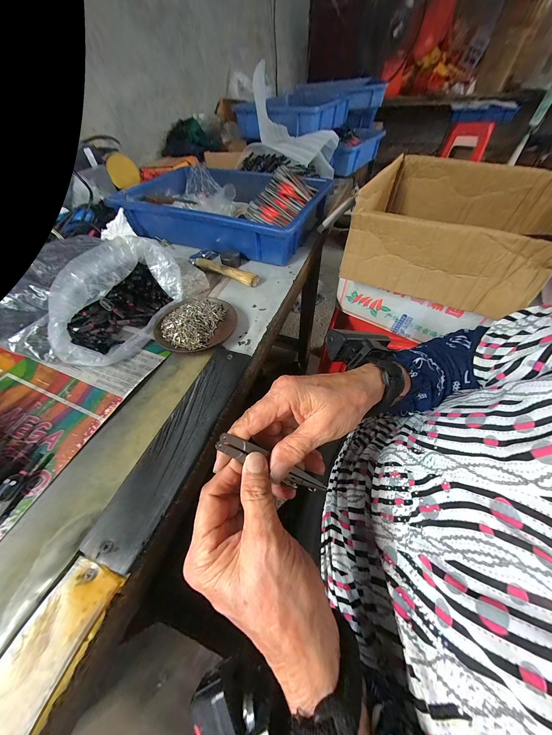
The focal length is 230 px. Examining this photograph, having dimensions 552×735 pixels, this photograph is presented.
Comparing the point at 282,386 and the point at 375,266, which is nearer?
the point at 282,386

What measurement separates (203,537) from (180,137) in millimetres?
1056

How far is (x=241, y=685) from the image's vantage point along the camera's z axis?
129 millimetres

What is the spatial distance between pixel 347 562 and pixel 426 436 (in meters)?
0.15

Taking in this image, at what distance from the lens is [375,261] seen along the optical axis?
0.41m

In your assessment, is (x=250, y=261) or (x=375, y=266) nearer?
(x=375, y=266)

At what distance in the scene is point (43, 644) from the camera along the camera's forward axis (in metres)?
0.16

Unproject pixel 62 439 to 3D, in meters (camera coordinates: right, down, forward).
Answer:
(-0.228, 0.077, 0.247)

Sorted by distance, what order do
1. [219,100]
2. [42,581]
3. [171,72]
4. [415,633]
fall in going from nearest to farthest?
1. [415,633]
2. [42,581]
3. [171,72]
4. [219,100]

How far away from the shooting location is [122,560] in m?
0.18

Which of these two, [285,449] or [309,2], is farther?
[309,2]

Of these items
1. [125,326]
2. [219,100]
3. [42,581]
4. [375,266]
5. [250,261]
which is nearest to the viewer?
[42,581]

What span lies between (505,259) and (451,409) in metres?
0.26

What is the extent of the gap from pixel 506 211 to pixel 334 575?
2.223ft

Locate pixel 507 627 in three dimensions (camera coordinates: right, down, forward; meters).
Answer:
(0.116, 0.130, 0.116)

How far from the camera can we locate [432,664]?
0.452ft

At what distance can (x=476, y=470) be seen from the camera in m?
0.16

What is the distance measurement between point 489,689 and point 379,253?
46.2 cm

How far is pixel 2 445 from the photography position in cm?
24.5

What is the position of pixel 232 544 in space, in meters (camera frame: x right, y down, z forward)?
(-0.027, 0.111, 0.146)

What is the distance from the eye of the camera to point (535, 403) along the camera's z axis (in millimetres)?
156

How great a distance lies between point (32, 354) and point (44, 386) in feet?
0.14

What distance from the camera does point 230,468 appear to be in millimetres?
171
